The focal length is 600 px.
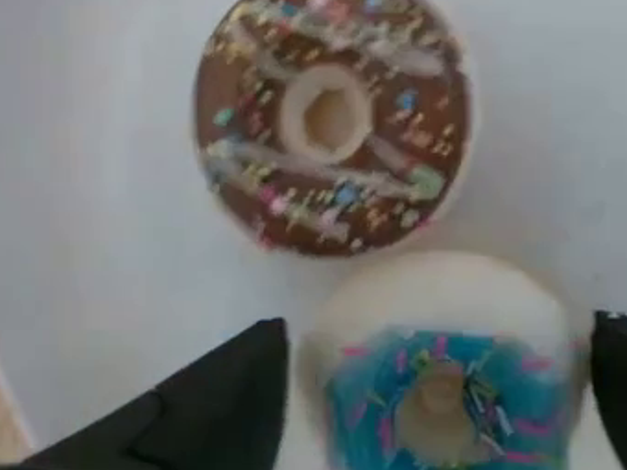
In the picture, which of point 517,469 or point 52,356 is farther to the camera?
point 52,356

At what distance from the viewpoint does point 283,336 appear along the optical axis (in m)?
0.10

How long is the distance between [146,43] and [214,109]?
26mm

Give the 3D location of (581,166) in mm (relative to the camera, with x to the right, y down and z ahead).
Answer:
(49, -13, 105)

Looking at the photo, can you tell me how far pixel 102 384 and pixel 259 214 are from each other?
0.06 metres

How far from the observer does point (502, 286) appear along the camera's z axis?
93 millimetres

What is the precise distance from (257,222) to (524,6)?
0.06 meters

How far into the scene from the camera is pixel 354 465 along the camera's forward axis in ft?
0.31

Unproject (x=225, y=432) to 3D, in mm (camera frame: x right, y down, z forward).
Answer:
(-11, 24, 76)

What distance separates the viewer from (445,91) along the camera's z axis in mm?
83

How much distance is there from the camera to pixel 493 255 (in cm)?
11.0

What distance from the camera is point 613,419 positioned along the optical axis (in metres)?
0.09

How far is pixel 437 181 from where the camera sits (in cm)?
8.5

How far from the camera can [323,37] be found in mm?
85

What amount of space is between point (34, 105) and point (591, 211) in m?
0.10

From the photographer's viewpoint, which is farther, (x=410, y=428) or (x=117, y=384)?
(x=117, y=384)

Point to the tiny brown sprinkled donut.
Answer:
[334, 109]

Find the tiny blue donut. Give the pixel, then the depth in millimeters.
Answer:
[439,413], 93 millimeters
